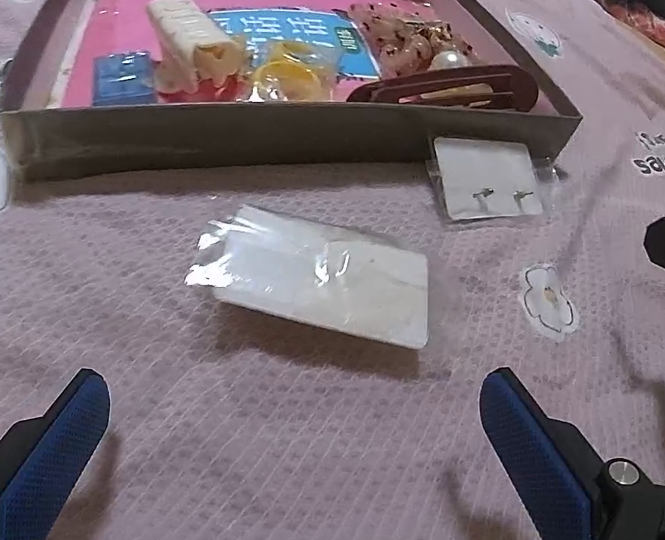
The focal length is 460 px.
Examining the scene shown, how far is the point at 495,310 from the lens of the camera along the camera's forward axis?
6.97 inches

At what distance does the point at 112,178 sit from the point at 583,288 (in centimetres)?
21.9

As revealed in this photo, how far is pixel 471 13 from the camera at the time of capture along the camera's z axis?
0.313 metres

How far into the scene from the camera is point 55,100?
20.1 cm

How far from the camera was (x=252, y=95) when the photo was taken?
0.680 ft

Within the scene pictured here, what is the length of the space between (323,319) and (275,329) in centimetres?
2.1

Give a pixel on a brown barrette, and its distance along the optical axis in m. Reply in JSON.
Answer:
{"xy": [441, 93], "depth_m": 0.226}

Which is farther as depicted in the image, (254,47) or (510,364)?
(254,47)

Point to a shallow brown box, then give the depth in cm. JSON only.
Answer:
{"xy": [292, 141], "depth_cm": 19.2}

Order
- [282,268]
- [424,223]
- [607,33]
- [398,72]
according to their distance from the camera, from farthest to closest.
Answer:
[607,33] > [398,72] > [424,223] > [282,268]

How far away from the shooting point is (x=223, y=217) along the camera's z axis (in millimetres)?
176

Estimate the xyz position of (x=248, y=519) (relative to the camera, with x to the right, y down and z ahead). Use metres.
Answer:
(-0.022, 0.070, 0.113)

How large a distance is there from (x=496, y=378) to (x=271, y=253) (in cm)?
7.8

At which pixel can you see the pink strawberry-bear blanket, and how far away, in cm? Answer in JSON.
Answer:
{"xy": [217, 520], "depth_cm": 11.1}

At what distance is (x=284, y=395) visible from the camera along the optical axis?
0.138 meters

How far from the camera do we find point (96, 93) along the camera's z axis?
17.4cm

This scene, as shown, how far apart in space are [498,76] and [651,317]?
5.94 inches

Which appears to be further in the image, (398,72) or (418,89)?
(398,72)

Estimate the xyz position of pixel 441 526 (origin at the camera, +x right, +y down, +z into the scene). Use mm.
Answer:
(35, 78, 121)

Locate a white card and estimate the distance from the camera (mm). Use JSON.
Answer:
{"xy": [314, 274], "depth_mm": 144}

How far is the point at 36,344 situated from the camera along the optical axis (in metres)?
0.126
